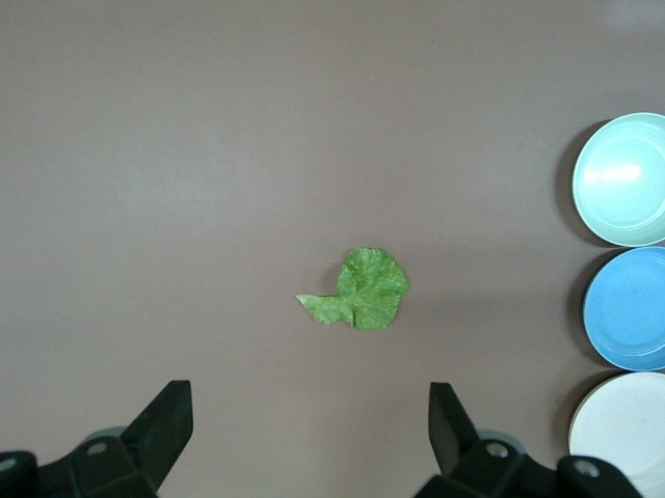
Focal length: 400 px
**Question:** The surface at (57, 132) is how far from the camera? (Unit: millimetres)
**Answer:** approx. 595 mm

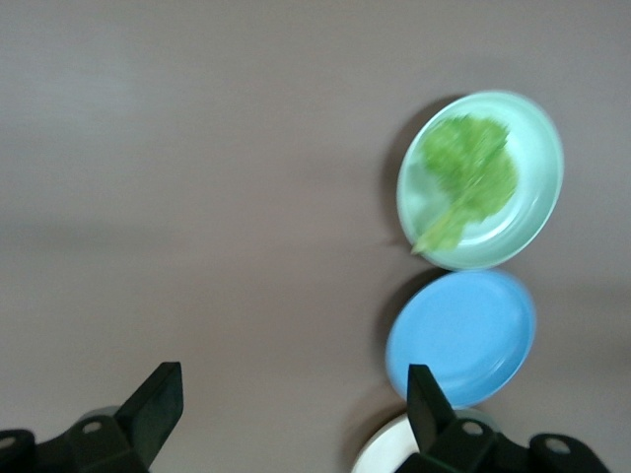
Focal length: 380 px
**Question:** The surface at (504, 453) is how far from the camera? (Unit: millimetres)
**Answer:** approx. 100 mm

